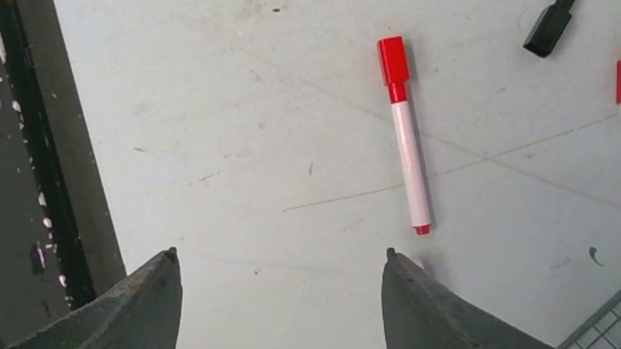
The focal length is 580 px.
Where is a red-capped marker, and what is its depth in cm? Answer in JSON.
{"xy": [392, 53], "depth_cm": 29.9}
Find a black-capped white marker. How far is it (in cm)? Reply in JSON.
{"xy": [553, 20], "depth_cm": 29.7}
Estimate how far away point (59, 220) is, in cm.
32.2
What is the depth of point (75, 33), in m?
0.32
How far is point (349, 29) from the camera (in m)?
0.31
